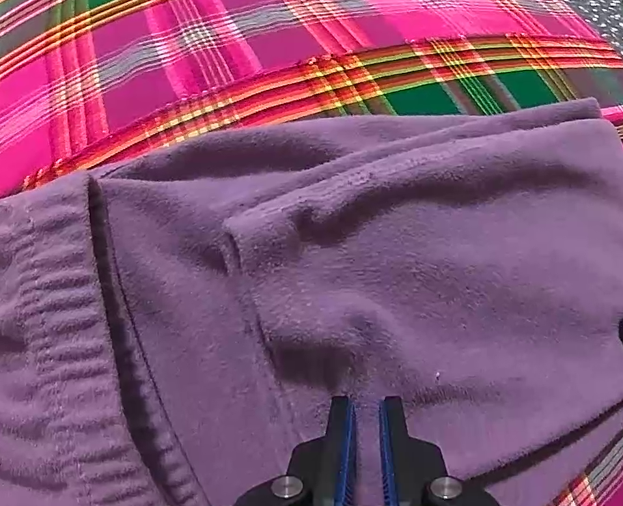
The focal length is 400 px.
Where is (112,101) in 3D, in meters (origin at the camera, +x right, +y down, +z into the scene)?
(-0.097, -0.074, 0.166)

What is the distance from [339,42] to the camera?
190 mm

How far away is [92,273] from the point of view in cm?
10.2

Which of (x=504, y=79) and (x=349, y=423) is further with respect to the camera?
(x=504, y=79)

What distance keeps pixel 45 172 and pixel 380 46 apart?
6.87 inches

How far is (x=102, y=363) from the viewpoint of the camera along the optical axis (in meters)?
0.095

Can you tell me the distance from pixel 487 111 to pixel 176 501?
21.5cm

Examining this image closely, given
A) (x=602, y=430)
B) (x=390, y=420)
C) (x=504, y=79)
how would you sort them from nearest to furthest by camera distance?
(x=390, y=420) < (x=602, y=430) < (x=504, y=79)

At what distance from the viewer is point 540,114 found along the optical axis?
15.6 centimetres

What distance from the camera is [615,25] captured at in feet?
1.178

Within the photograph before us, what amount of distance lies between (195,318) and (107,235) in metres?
0.042

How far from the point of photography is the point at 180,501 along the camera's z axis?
10.1 cm

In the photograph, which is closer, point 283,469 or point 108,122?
point 283,469

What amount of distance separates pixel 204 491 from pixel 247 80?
0.549ft

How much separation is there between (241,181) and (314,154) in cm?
2.7

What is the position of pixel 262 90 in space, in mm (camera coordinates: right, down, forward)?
(-24, -74, 172)

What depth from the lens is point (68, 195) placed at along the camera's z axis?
0.106 m

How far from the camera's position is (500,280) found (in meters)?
0.125

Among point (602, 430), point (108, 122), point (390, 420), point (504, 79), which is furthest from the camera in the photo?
point (504, 79)

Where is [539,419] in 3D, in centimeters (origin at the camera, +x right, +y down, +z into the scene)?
(7.9, 5.7, 11.4)

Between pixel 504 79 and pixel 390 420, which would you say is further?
pixel 504 79

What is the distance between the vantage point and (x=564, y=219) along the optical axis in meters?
0.140

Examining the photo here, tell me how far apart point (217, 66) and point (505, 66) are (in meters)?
0.162
